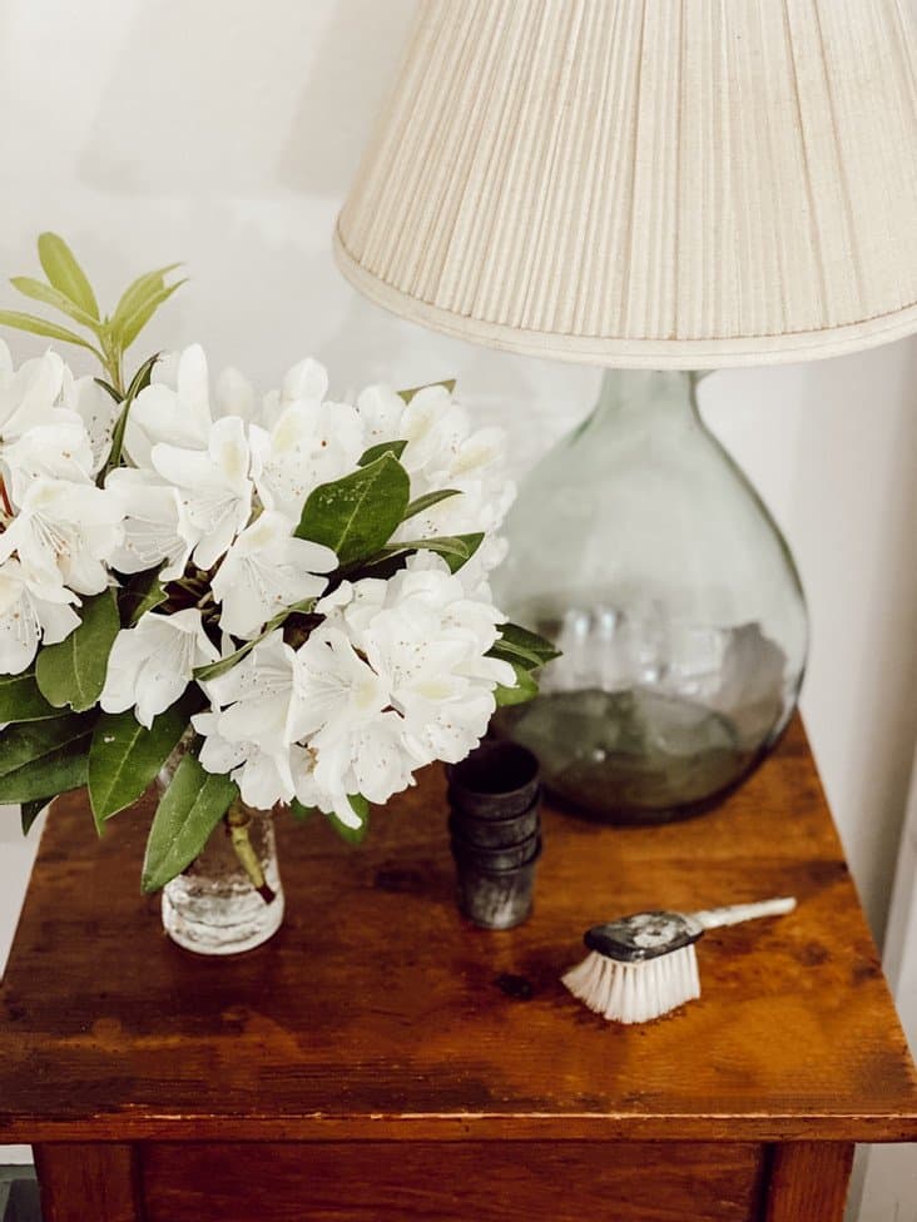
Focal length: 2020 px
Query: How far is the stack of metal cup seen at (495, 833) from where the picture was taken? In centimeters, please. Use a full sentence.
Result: In camera coordinates, the stack of metal cup seen at (495, 833) has a depth of 135.2 cm.
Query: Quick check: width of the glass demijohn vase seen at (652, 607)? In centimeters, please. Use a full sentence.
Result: The true width of the glass demijohn vase seen at (652, 607) is 21.5 cm.
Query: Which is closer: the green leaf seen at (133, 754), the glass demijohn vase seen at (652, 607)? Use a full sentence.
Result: Between the green leaf seen at (133, 754) and the glass demijohn vase seen at (652, 607), the one closer to the camera is the green leaf.
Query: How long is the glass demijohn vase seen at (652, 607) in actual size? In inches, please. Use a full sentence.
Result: The span of the glass demijohn vase seen at (652, 607) along its longest direction is 12.8 in.
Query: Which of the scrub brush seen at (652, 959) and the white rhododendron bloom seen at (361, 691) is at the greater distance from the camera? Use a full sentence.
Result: As for the scrub brush seen at (652, 959) and the white rhododendron bloom seen at (361, 691), the farther away is the scrub brush.
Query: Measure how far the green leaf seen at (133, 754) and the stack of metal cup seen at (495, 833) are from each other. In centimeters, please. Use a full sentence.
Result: A string stretched from the green leaf seen at (133, 754) to the stack of metal cup seen at (495, 833) would measure 28.0 cm.
